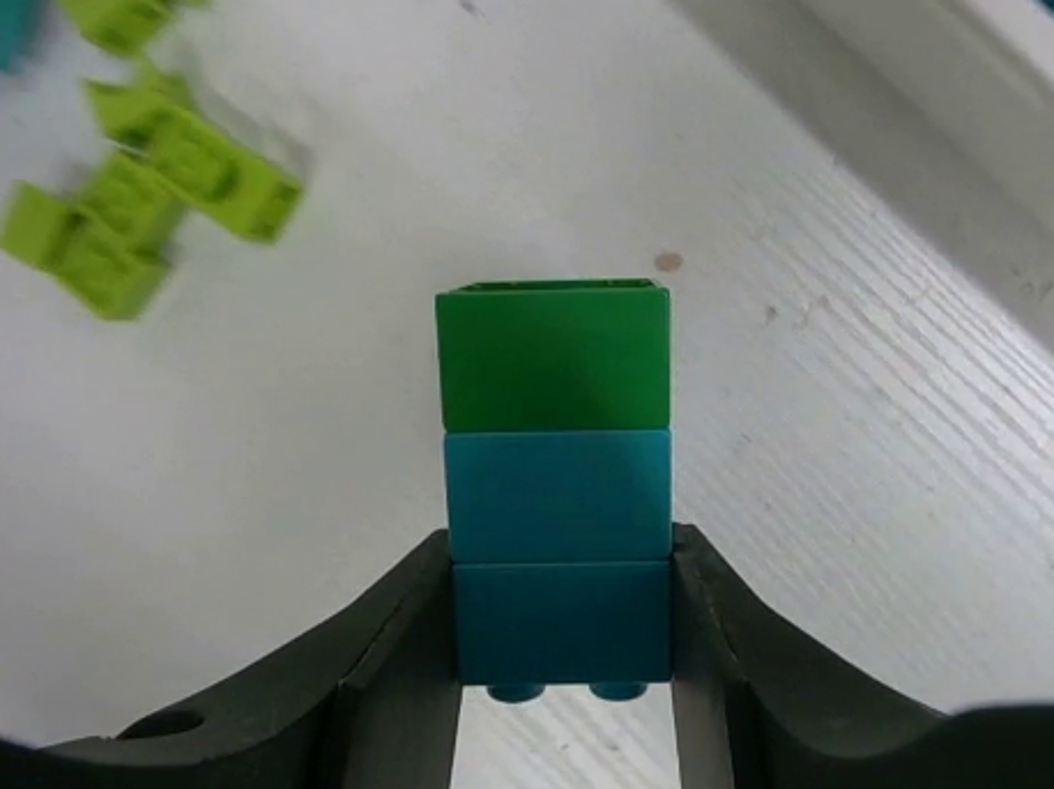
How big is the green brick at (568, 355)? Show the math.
True size ≈ 3.0 cm
Edge pixels: (441, 357), (669, 354)
Size in the image = √((669 − 441)² + (357 − 354)²) = 228 px
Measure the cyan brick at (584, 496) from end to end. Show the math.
True size ≈ 3.1 cm
Edge pixels: (448, 499), (671, 495)
Size in the image = √((671 − 448)² + (499 − 495)²) = 223 px
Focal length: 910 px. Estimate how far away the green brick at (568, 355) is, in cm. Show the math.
Depth = focal length × true size / size in the image = 910 × 3.0 / 228 = 12.0 cm
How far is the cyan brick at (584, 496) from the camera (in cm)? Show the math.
Depth = focal length × true size / size in the image = 910 × 3.1 / 223 = 12.7 cm
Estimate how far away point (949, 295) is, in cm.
19.2
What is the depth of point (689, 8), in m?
0.191
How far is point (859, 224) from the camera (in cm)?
19.2
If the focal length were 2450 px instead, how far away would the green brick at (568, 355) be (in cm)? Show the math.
Depth = focal length × true size / size in the image = 2450 × 3.0 / 228 = 32.2 cm
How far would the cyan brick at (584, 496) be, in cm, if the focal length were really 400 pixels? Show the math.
Depth = focal length × true size / size in the image = 400 × 3.1 / 223 = 5.6 cm
